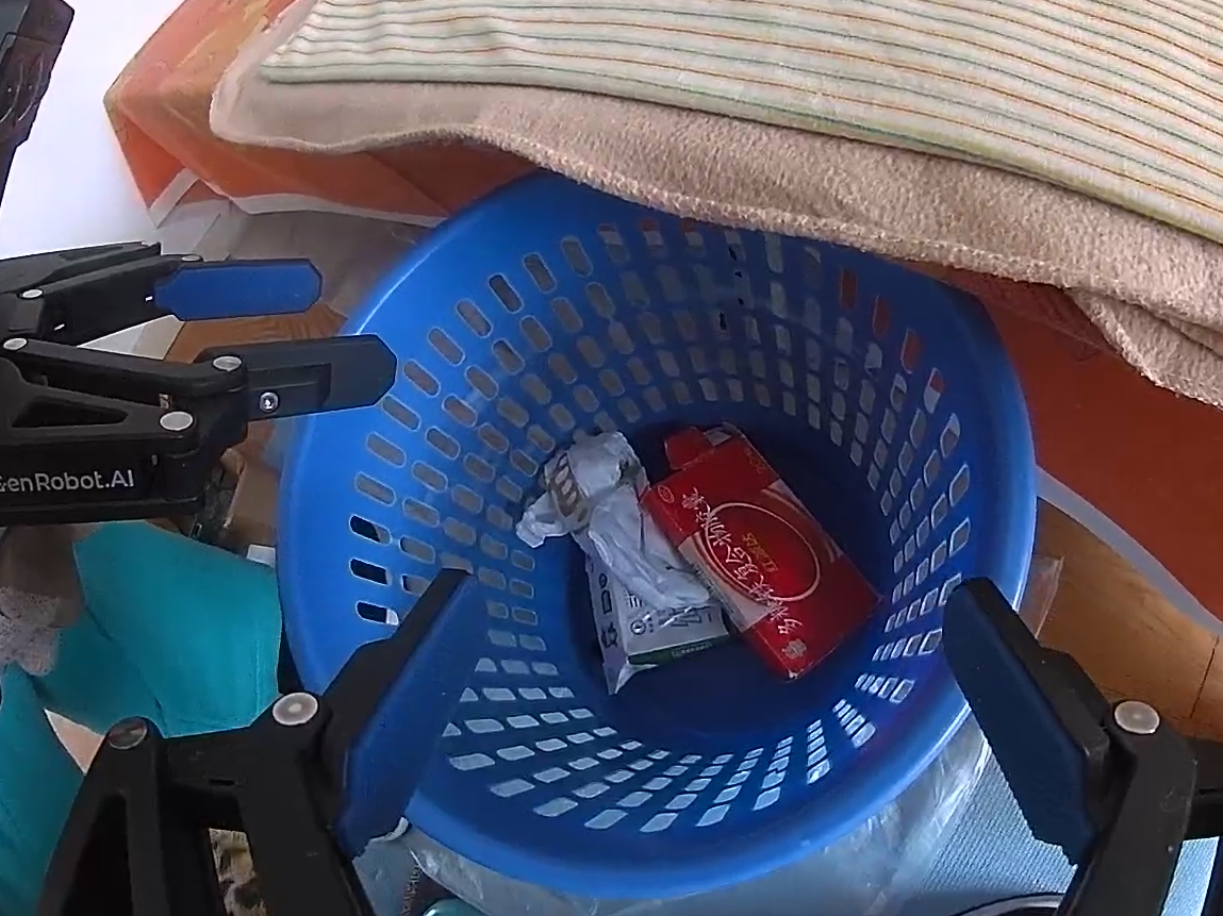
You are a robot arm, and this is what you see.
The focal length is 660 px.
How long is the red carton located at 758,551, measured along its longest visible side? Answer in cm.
About 16 cm, I think.
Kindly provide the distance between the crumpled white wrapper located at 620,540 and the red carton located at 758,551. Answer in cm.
Best guess: 8 cm.
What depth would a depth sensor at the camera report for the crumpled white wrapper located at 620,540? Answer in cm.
About 33 cm.
